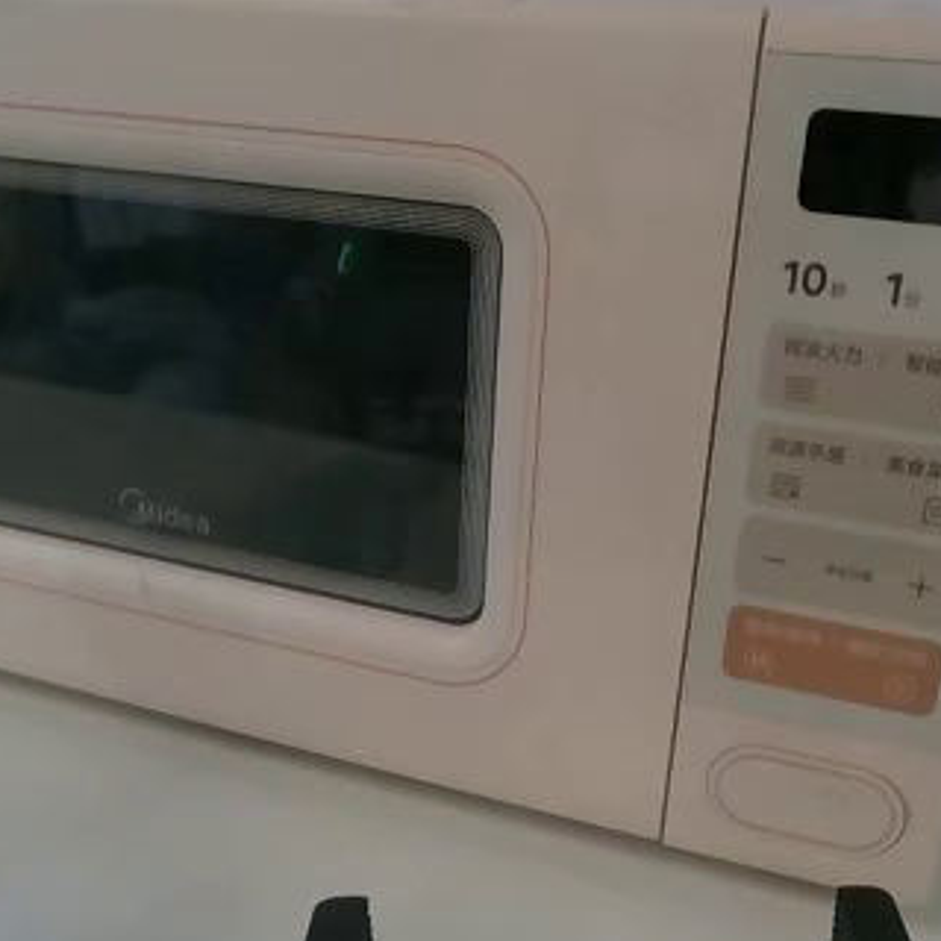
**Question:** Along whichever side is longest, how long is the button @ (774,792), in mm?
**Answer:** around 55 mm

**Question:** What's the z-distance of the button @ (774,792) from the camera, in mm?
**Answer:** around 339 mm

